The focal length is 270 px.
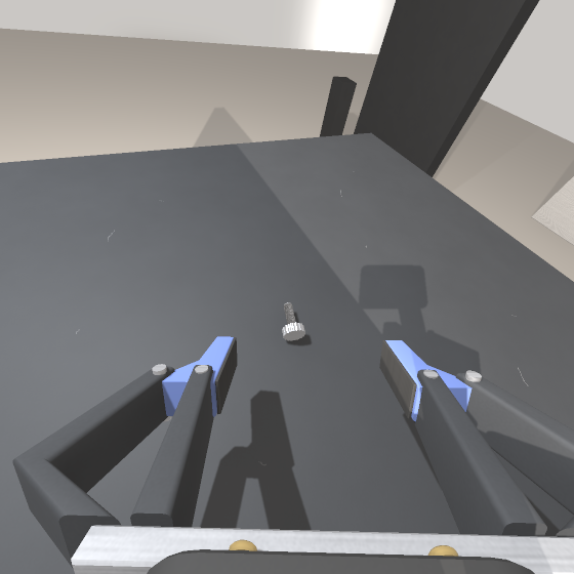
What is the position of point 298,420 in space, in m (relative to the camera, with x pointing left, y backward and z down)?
(-0.006, -0.147, 0.073)

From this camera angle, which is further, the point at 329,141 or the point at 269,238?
the point at 329,141

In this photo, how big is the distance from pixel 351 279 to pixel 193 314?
4.87 inches

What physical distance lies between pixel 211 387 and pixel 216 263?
129 mm

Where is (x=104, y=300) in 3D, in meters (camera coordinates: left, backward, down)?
(0.119, -0.174, 0.009)

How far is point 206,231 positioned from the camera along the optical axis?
0.228 meters

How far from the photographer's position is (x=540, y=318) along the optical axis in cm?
22.2

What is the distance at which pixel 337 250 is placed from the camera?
0.237m

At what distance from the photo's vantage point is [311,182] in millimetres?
301

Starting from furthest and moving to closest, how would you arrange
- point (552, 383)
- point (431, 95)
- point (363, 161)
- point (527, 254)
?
point (431, 95), point (363, 161), point (527, 254), point (552, 383)

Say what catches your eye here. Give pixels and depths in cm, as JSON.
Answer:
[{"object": "bolt", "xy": [292, 327], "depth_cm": 16.6}]

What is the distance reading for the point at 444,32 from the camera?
1041mm

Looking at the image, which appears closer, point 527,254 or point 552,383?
point 552,383

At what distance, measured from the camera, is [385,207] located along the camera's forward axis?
0.292 meters

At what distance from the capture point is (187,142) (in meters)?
1.813

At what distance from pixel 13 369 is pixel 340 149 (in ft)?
1.278

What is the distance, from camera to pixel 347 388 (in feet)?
0.530

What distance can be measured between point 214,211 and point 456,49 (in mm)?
1346
